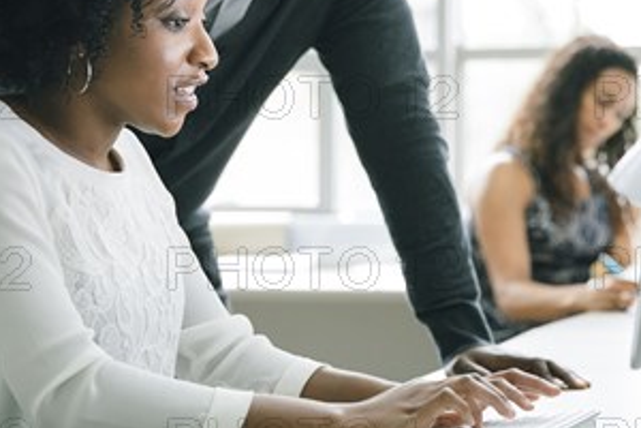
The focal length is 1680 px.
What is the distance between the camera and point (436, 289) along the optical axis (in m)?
2.21

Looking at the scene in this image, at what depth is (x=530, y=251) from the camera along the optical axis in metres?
3.82

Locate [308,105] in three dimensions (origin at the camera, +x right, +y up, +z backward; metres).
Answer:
(-0.04, 0.39, -5.99)

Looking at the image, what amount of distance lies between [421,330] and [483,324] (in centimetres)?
217

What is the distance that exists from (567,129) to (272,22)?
5.47 feet

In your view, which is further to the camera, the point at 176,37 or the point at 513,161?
the point at 513,161

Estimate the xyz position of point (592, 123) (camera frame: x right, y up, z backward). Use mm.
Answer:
(641, 213, -3931)

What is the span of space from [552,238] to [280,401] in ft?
8.16

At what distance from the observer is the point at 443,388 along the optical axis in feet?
4.67

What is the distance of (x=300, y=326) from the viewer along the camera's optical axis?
14.8 feet

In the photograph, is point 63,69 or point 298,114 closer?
point 63,69

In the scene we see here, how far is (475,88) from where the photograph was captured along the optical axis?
595cm

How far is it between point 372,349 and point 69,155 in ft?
9.58

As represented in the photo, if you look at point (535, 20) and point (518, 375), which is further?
point (535, 20)

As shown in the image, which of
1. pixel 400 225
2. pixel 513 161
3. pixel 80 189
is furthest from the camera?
pixel 513 161

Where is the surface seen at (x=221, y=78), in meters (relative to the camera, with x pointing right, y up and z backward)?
(-0.14, 0.19, -2.38)

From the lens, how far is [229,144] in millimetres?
2486

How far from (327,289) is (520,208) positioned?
0.88 m

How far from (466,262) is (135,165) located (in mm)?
662

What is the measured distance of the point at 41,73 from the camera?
63.2 inches

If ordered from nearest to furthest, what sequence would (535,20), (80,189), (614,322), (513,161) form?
(80,189) < (614,322) < (513,161) < (535,20)

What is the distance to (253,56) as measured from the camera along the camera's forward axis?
2.39 metres

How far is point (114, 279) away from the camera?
1547 millimetres
